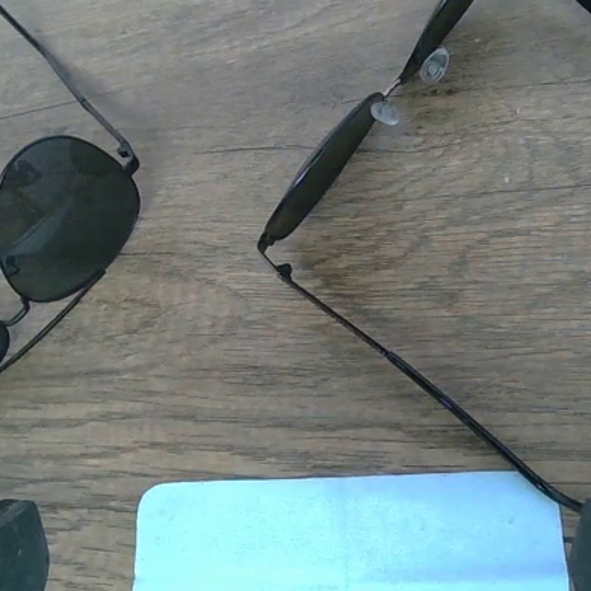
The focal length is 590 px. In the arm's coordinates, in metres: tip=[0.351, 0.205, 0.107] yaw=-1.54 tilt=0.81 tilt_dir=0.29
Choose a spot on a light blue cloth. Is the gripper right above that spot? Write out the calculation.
Light blue cloth: pixel (425, 581)
Going straight down, the gripper lands at: (388, 534)
Offset right in the picture ≈ 0.010 m
Offset up in the picture ≈ -0.013 m
Picture right, in the arm's axes = (cos(yaw), sin(yaw)) = (cos(-1.54), sin(-1.54)) = (0.031, -1.000)
Picture up, in the arm's axes = (-sin(yaw), cos(yaw)) = (1.000, 0.031)
Move = offset right × picture right + offset up × picture up = 0.010 × (0.031, -1.000) + (-0.013) × (1.000, 0.031) = (-0.013, -0.010) m
Target = tip + move = (0.351, 0.205) + (-0.013, -0.010) = (0.338, 0.195) m
Distance to move = √((-0.013)² + (-0.010)²) = 0.016 m
Lined up (within 0.02 m)? 0.016 < 0.02, so yes
